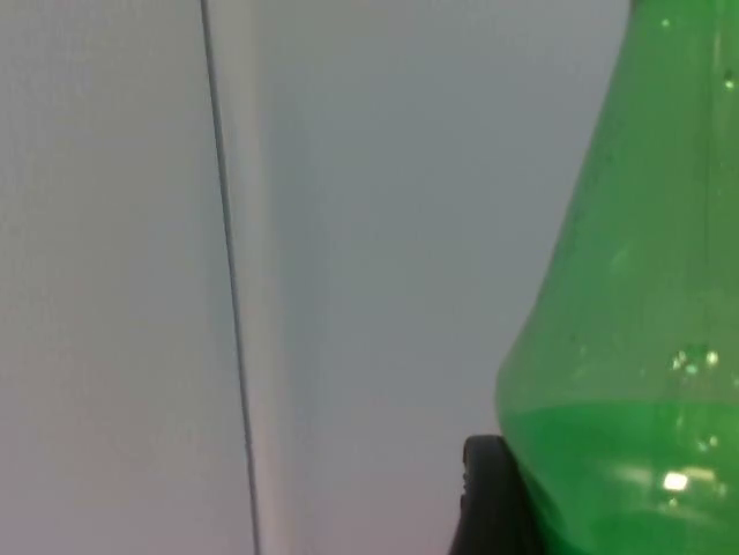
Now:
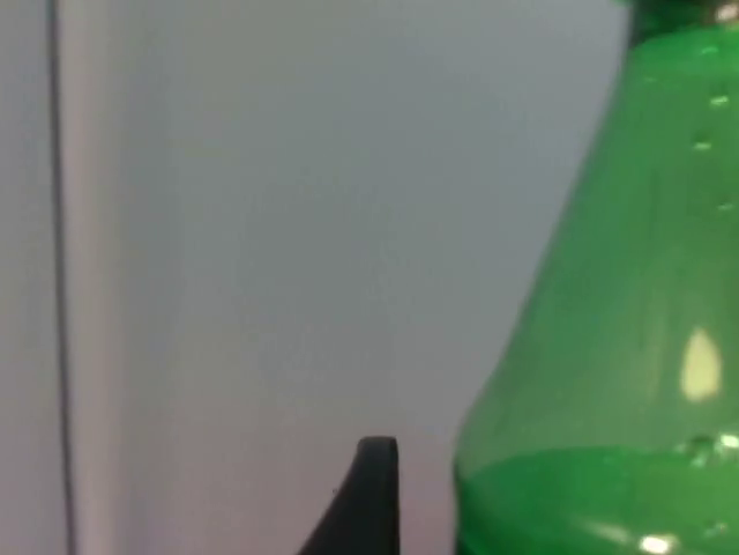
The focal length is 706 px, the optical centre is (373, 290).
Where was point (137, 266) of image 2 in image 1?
[309, 525]
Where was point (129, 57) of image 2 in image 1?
[299, 396]
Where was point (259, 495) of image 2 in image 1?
out of view
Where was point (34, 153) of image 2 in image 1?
[245, 477]
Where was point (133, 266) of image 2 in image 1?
[306, 526]
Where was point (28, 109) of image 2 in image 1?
[241, 453]
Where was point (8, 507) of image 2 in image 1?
out of view
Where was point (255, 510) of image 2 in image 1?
out of view
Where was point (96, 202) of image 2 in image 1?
[282, 494]
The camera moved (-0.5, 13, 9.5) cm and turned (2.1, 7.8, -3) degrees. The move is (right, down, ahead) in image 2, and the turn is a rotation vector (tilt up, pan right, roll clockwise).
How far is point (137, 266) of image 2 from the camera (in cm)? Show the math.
Same point in image 1: (309, 525)
Lens distortion: small
Corrected for the turn = (309, 525) rotated by (-2.1, -7.8, 3) degrees = (195, 554)
Parallax in y = 554 - 266 = 288 px
Pixels from centre = 554 - 290 = 264 px
Depth = (focal length × move down - pixels from centre × move ahead) / parallax = (706 × 13 - 264 × 9.5) / 288 = (9178 - 2508) / 288 = 6670 / 288 = 23.2 cm
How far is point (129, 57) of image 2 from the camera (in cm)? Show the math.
Same point in image 1: (299, 396)
Lens distortion: small
Corrected for the turn = (299, 396) rotated by (-2.1, -7.8, 3) degrees = (193, 419)
Parallax in y = 419 - 57 = 362 px
Pixels from centre = 419 - 290 = 129 px
Depth = (focal length × move down - pixels from centre × move ahead) / parallax = (706 × 13 - 129 × 9.5) / 362 = (9178 - 1225.5) / 362 = 7952.5 / 362 = 22.0 cm
